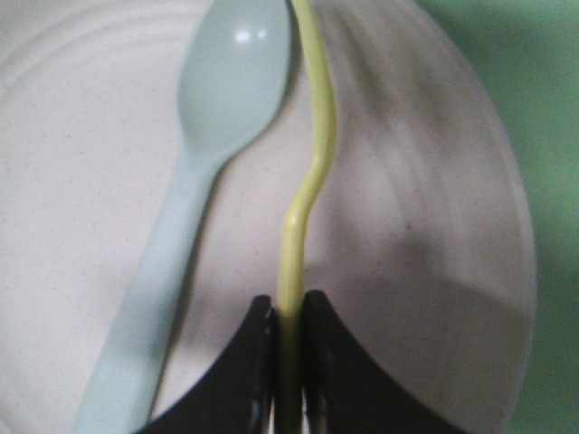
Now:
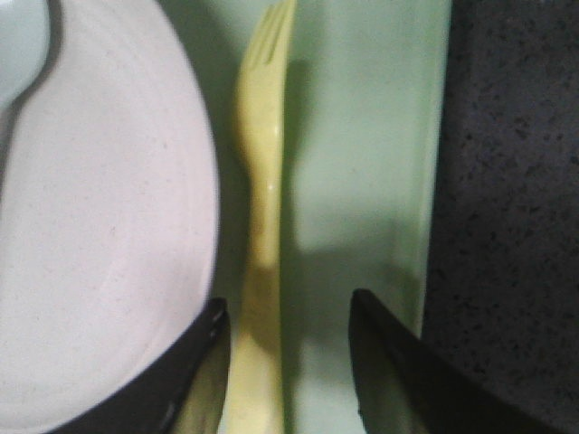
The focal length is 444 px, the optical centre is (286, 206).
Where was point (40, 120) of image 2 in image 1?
[257, 177]
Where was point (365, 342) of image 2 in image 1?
on the gripper
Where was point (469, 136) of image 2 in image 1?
out of view
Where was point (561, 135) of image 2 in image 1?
out of view
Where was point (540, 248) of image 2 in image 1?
out of view
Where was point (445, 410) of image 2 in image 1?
on the gripper
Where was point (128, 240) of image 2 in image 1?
hidden
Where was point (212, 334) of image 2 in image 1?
on the gripper
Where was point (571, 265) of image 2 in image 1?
out of view
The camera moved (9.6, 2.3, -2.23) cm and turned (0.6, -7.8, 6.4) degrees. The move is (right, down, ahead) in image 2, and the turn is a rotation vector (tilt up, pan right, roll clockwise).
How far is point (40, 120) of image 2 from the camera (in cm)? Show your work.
Same point in image 1: (257, 177)
Lens distortion: small
With the camera's turn undone = (257, 177) rotated by (-0.6, 7.8, -6.4) degrees = (315, 182)
Disparity in x = 315 - 40 = 275 px
Pixels from centre = 315 - 286 = 29 px
Depth = (focal length * move right - pixels from centre * move ahead) / disparity = (444 * 9.6 - 29 * (-2.23)) / 275 = (4262.4 - (-64.67)) / 275 = 4327.07 / 275 = 15.7 cm
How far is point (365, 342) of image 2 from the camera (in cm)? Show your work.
Same point in image 1: it moves with the camera, so can't triangulate
Depth by eye: about 9.7 cm
